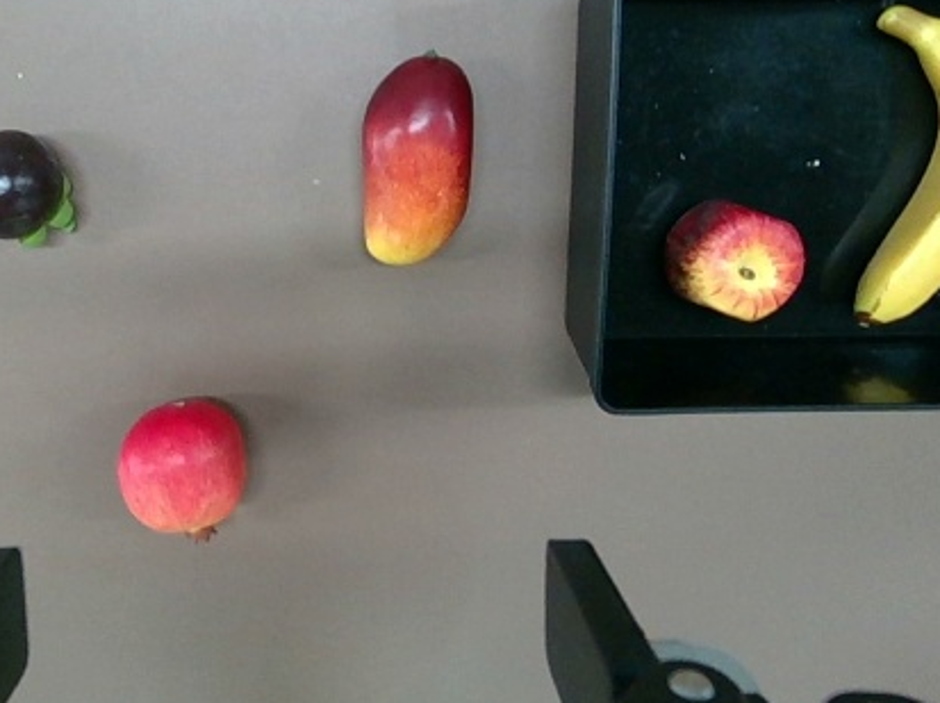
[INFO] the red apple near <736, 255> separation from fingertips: 0.402 metres
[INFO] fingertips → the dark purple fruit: 0.380 metres
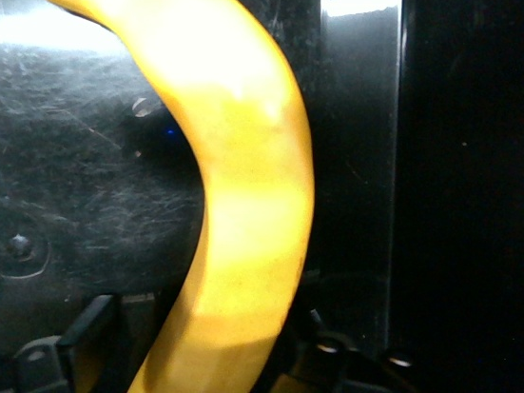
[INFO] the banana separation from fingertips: 0.111 metres
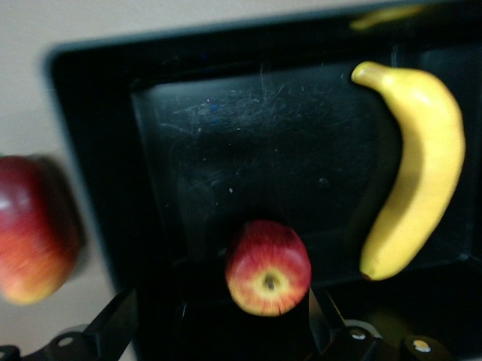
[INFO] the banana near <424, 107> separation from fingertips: 0.200 metres
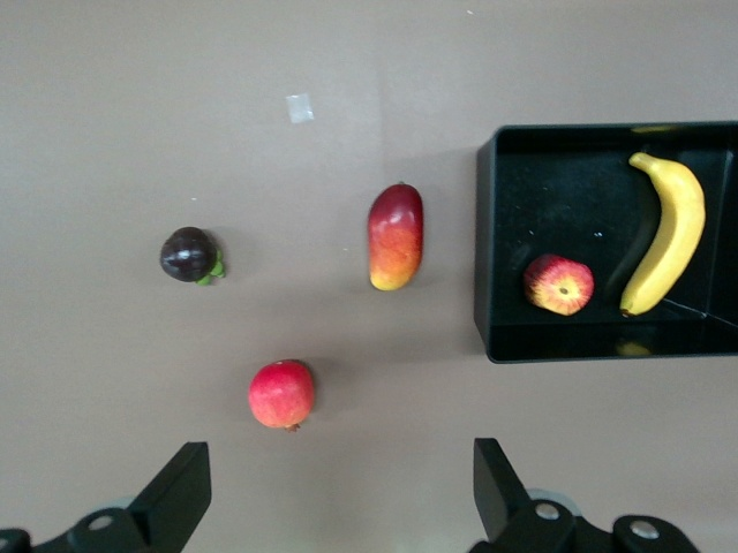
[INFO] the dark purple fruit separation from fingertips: 0.388 metres
